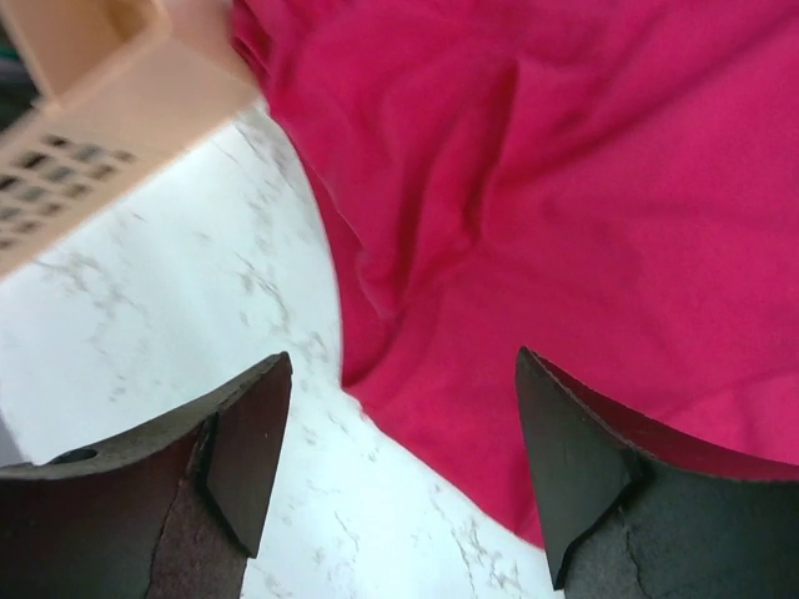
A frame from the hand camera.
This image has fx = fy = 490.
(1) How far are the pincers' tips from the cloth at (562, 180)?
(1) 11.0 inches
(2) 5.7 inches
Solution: (2)
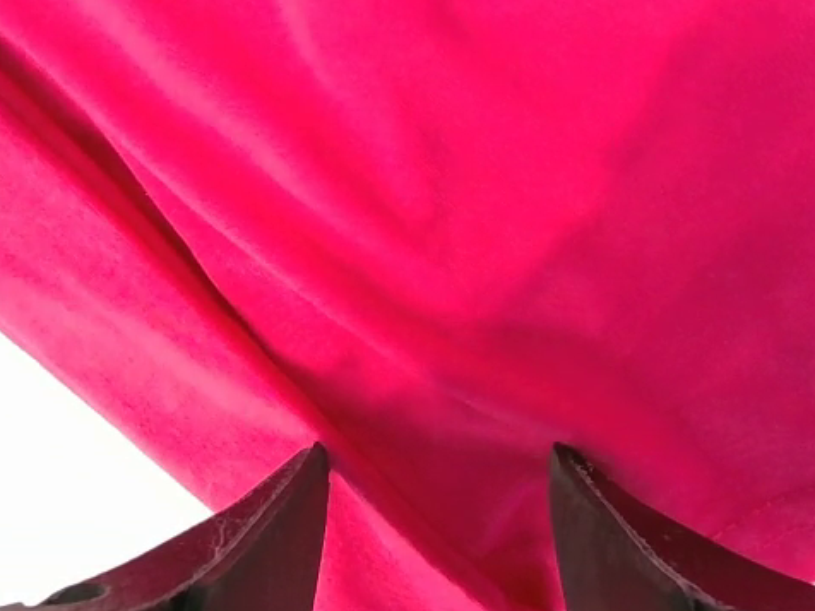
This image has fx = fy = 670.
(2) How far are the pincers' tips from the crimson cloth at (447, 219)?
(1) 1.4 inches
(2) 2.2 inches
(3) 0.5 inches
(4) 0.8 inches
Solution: (2)
